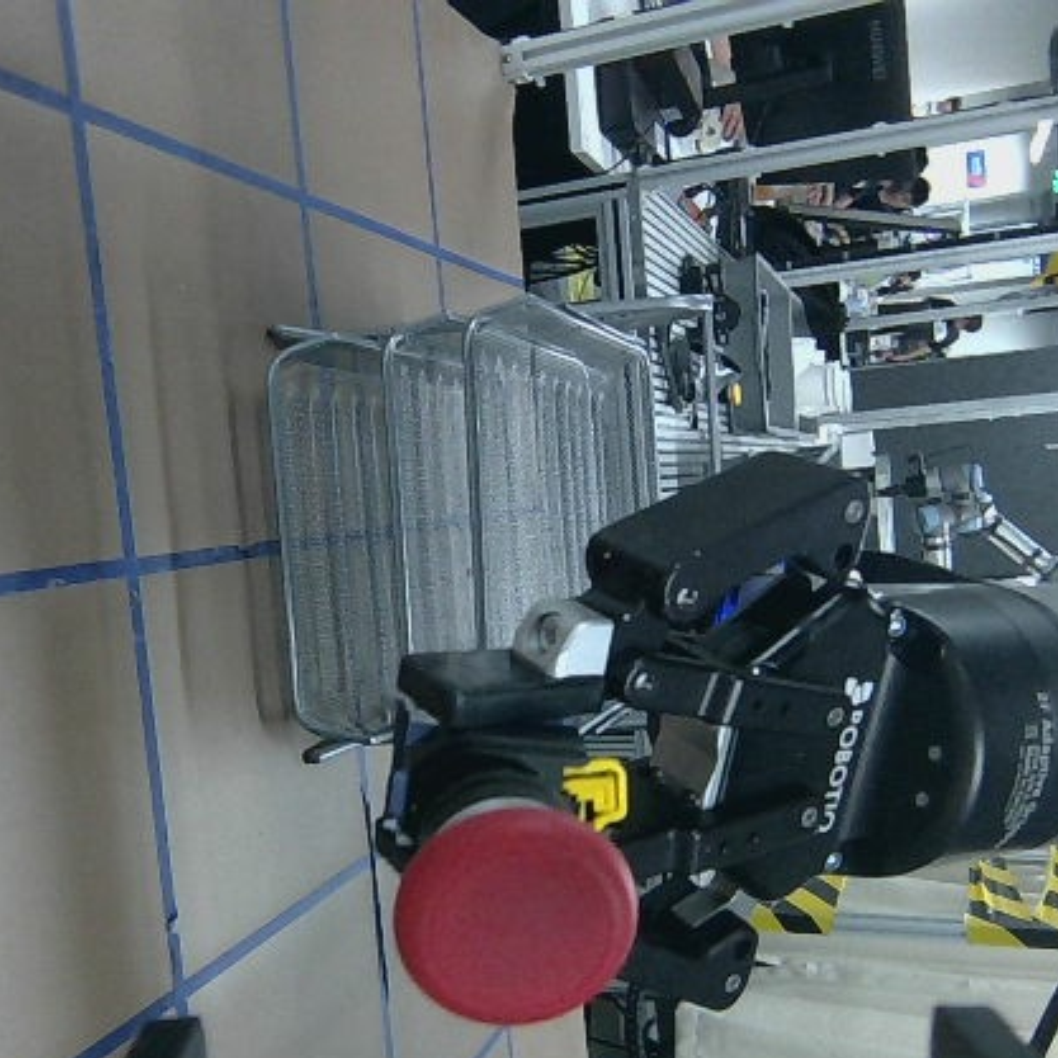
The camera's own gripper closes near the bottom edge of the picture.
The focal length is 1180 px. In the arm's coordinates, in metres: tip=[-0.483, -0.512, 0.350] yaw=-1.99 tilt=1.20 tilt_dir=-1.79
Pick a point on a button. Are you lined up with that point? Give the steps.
Button: pixel (513, 914)
Going straight down, the gripper lands: left of the picture
Error right in the picture ≈ 0.049 m
Error up in the picture ≈ 0.006 m
Picture right, in the arm's axes = (cos(yaw), sin(yaw)) = (cos(-1.99), sin(-1.99)) = (-0.407, -0.913)
Picture up, in the arm's axes = (-sin(yaw), cos(yaw)) = (0.913, -0.407)
Move = error right · picture right + error up · picture up = 0.049 · (-0.407, -0.913) + 0.006 · (0.913, -0.407) = (-0.014, -0.047) m
Target = tip + move = (-0.483, -0.512) + (-0.014, -0.047) = (-0.497, -0.559) m
Length of the move = √((-0.014)² + (-0.047)²) = 0.049 m
Lined up (within 0.02 m)? 0.049 ≥ 0.02, so no
